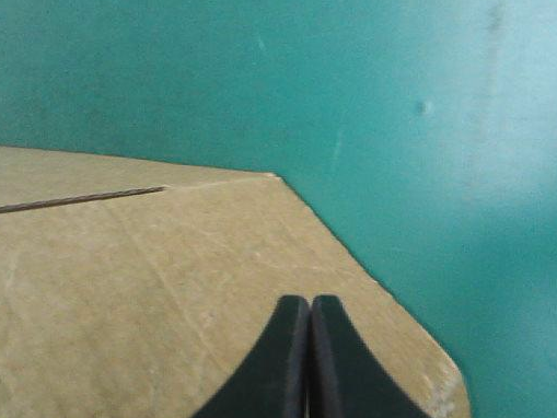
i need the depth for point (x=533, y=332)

18.2 cm

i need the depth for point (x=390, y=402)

7.8 cm

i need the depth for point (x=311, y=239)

20.9 cm

